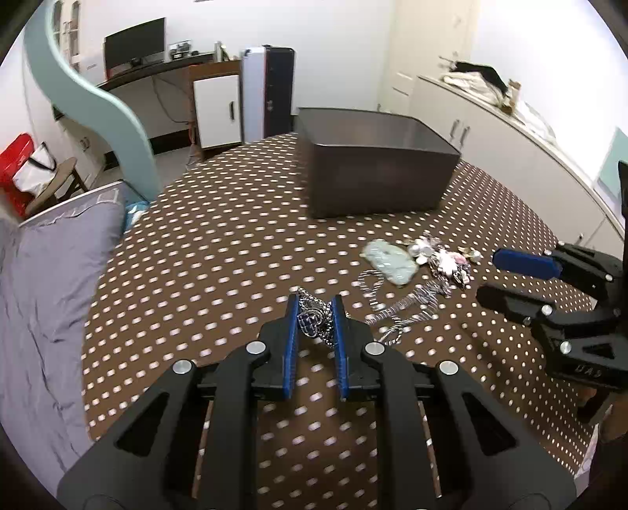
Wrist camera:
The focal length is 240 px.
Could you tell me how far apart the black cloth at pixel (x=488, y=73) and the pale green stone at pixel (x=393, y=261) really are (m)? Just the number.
1.33

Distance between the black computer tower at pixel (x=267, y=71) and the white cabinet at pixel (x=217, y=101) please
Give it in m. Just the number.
0.36

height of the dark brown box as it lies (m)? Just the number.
0.07

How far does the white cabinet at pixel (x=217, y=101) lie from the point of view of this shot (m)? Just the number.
1.14

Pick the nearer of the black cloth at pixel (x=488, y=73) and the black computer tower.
black cloth

